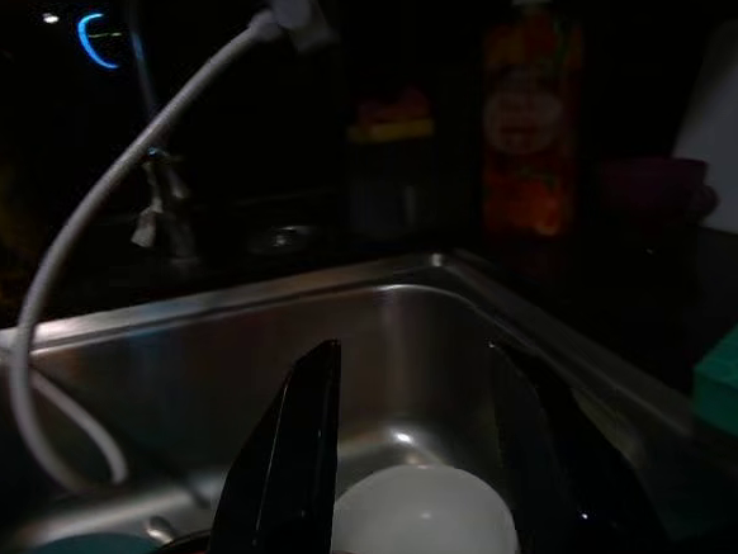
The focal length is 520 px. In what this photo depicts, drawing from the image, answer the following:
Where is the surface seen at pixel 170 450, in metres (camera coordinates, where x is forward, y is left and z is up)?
(0.495, 0.193, -0.168)

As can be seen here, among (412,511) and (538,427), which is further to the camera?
(412,511)

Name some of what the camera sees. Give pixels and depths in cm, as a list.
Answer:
- white plate [424,521]: 41.5 cm

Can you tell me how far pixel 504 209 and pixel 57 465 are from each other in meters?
0.423

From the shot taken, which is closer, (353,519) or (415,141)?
(353,519)

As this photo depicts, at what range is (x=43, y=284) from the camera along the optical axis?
0.347 meters

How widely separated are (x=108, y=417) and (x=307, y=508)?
0.476 m

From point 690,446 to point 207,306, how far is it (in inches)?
15.61

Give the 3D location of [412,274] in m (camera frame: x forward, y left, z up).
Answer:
(0.529, -0.044, 0.003)

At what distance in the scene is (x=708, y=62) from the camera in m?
0.497

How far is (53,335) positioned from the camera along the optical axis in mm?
450

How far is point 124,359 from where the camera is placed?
463 mm

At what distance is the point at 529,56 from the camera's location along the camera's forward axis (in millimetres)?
450

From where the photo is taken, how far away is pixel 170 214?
0.477m

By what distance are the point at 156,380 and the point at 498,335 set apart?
31.4 cm

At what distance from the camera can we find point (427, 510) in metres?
0.425

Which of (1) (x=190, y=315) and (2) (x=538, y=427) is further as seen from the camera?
(1) (x=190, y=315)

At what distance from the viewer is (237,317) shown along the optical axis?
486 mm
